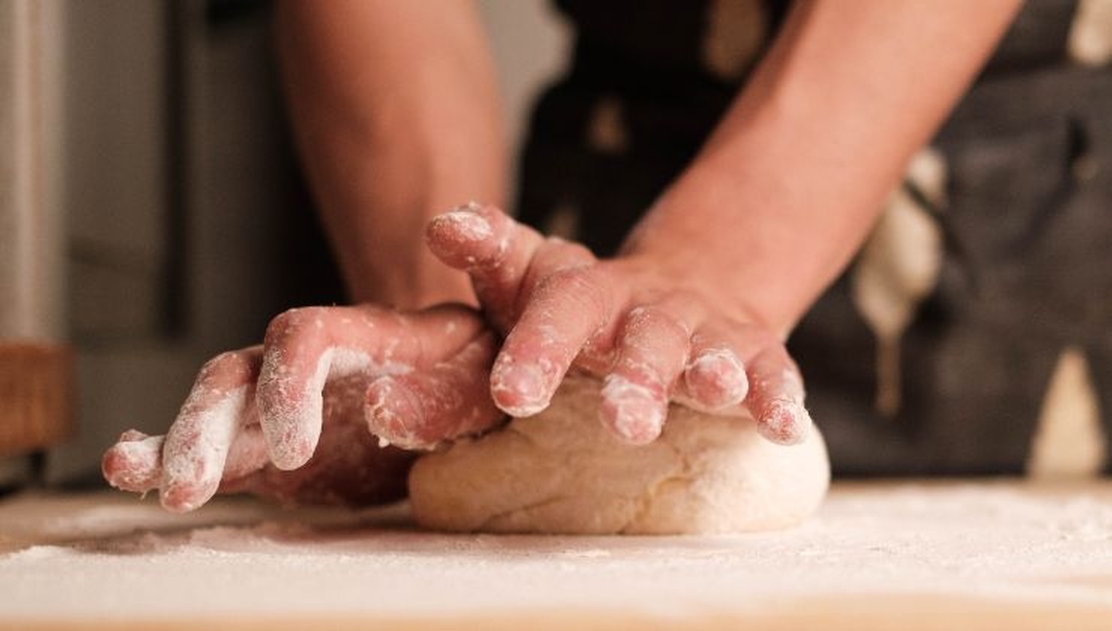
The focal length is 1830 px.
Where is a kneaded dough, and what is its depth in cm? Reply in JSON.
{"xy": [619, 475], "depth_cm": 54.4}
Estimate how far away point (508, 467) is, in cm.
54.8
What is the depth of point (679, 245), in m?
0.571
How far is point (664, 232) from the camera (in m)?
0.577
